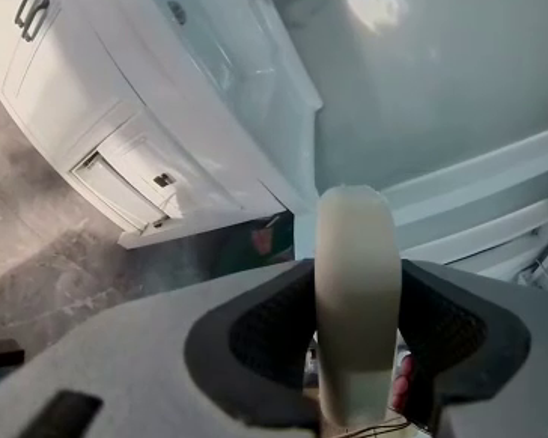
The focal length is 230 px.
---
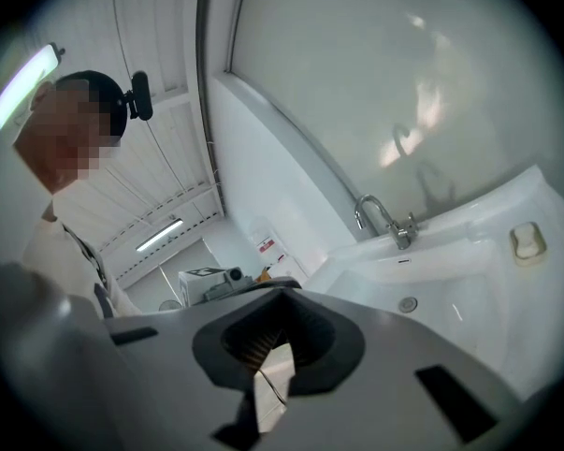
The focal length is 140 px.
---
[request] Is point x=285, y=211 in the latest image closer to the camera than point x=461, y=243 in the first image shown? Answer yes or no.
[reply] Yes.
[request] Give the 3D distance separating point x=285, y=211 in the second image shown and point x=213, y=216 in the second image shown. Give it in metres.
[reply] Roughly 4.141 m.
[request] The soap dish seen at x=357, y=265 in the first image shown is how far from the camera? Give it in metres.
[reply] Roughly 0.094 m.
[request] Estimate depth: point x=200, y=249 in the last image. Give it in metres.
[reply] Roughly 4.398 m.
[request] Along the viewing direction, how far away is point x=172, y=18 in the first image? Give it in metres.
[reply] Roughly 0.245 m.
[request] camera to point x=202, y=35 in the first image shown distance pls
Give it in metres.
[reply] Roughly 0.508 m.
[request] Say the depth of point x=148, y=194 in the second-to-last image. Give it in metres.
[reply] Roughly 0.581 m.
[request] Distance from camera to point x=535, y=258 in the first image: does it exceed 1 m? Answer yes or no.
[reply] Yes.
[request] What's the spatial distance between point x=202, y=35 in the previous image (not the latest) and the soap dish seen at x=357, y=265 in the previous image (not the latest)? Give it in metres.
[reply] Roughly 0.692 m.
